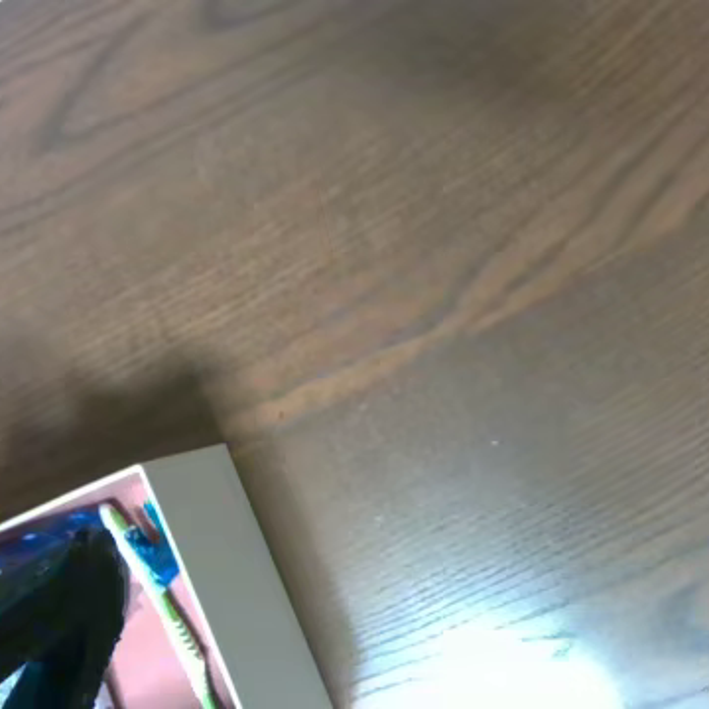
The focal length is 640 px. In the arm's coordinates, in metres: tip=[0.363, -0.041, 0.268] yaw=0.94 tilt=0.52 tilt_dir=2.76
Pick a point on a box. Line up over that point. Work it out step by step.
Box: pixel (227, 589)
Spot straight below the gripper: (507, 446)
Offset right in the image ≈ -0.143 m
Offset up in the image ≈ -0.071 m
Image right, in the arm's axes = (cos(yaw), sin(yaw)) = (cos(0.94), sin(0.94)) = (0.590, 0.808)
Image up, in the arm's axes = (-sin(yaw), cos(yaw)) = (-0.808, 0.590)
Move = offset right × image right + offset up × image up = -0.143 × (0.590, 0.808) + (-0.071) × (-0.808, 0.590) = (-0.027, -0.157) m
New position = tip + move = (0.363, -0.041) + (-0.027, -0.157) = (0.336, -0.198) m
Distance to move = √((-0.027)² + (-0.157)²) = 0.159 m
Already lined up (within 0.02 m)? 0.159 ≥ 0.02, so no
